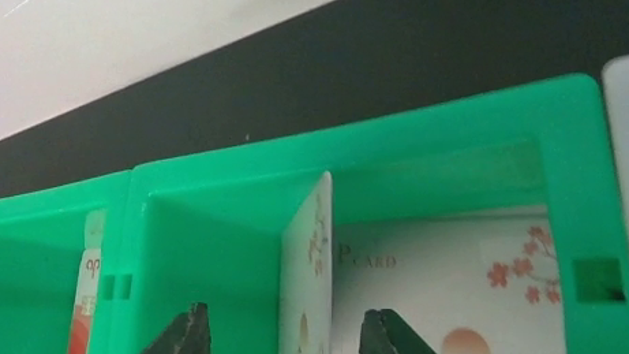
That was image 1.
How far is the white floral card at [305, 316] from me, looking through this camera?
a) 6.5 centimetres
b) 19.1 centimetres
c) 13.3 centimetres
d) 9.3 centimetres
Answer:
c
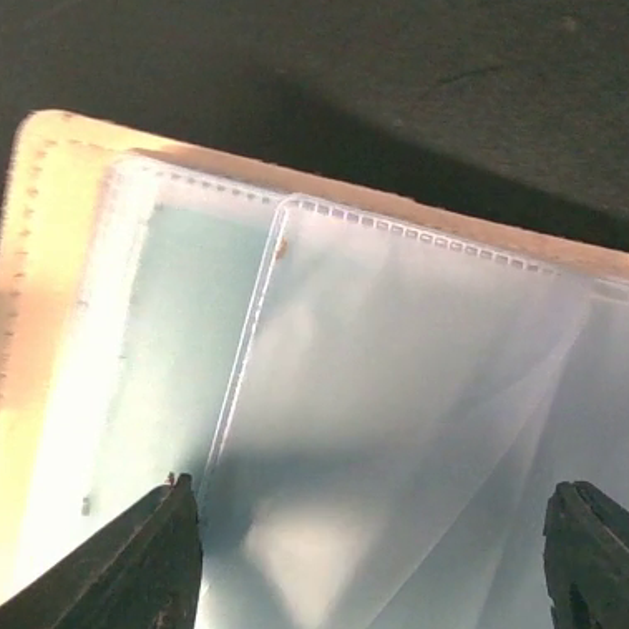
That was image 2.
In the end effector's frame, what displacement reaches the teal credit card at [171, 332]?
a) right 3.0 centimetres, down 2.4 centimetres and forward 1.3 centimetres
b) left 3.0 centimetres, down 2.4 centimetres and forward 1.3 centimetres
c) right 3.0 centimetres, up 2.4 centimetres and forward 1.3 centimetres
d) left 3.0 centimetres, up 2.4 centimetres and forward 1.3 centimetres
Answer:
d
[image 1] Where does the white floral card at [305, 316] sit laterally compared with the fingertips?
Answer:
right 0.6 centimetres
